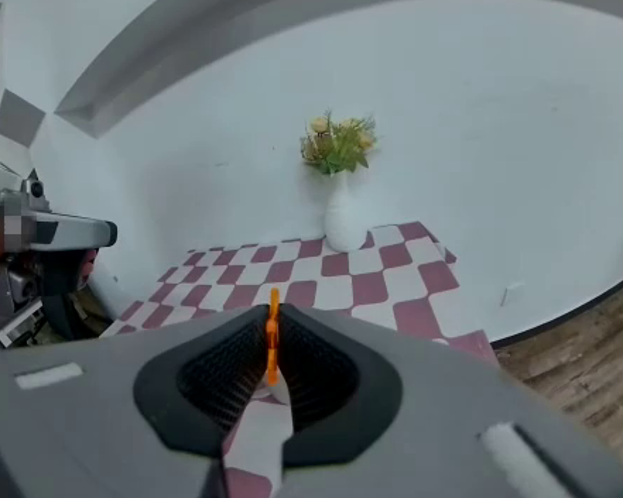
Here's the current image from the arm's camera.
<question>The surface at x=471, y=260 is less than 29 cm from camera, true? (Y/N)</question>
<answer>N</answer>
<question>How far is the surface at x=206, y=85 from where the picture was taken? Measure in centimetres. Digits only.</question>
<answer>42.9</answer>
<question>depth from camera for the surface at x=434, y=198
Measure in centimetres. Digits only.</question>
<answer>54.2</answer>
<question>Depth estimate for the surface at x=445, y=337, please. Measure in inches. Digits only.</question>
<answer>11.7</answer>
